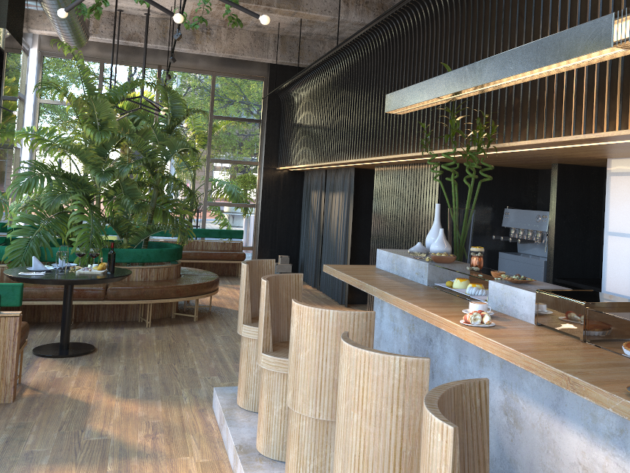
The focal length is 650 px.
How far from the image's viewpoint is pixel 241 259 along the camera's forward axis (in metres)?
12.0

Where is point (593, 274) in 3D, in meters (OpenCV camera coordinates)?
(2.64, 0.37, 6.02)

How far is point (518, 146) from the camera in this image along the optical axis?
4350mm

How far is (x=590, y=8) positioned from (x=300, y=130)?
7.55 metres

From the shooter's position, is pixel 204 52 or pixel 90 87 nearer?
pixel 90 87

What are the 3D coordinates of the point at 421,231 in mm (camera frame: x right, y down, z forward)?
(1174, -55, 7150)

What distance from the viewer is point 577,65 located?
2966 millimetres

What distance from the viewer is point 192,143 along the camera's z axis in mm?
12305

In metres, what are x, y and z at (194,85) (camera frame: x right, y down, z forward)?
(-2.24, -2.82, 12.22)

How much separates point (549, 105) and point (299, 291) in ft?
6.52

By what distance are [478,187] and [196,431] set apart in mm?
2528

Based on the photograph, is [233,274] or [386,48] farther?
[233,274]

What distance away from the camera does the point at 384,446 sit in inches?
85.1

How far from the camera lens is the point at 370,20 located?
8585 millimetres

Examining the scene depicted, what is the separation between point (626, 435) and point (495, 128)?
2.48 m

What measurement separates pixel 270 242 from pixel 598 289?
7.97 m

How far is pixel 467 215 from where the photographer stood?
14.9 ft

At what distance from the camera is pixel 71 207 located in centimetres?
765

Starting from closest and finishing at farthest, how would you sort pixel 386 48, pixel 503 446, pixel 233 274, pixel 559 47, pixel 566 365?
pixel 566 365 → pixel 559 47 → pixel 503 446 → pixel 386 48 → pixel 233 274

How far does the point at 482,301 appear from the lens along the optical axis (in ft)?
11.8

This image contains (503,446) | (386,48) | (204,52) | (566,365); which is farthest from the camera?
(204,52)

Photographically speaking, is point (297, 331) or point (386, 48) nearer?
point (297, 331)

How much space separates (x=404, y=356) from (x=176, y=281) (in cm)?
626
